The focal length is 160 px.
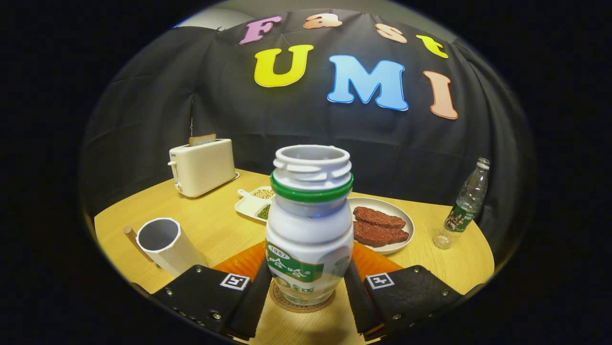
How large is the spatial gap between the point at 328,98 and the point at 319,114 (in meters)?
0.096

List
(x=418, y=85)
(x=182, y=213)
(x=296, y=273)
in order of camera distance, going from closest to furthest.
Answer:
(x=296, y=273) → (x=182, y=213) → (x=418, y=85)

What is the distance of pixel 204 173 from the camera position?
0.427 meters

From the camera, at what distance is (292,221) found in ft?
0.254

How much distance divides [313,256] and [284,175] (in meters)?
0.053

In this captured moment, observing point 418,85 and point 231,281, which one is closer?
point 231,281

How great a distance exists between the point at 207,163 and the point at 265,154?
0.386 meters

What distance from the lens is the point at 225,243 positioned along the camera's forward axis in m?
0.240

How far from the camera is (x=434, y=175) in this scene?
21.30 inches

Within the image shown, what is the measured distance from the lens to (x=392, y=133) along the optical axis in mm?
561

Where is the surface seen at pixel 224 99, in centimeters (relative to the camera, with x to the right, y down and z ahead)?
(-56.2, -59.0, 78.0)

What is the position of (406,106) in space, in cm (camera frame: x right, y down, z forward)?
(40.1, -34.7, 49.7)

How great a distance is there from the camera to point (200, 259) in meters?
0.158

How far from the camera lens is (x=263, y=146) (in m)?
0.784

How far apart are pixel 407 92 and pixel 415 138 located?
23.6 centimetres

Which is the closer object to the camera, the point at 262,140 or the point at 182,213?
the point at 182,213

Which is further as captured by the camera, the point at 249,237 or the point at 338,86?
the point at 338,86

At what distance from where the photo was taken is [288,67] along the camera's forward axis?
597 millimetres

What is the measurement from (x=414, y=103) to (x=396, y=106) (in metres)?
0.090

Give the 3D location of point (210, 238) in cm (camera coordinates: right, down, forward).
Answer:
(-19.8, 13.6, 24.3)

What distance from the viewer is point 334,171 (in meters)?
0.072

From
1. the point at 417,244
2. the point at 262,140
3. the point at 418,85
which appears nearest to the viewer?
the point at 417,244

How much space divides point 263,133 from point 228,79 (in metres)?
0.573
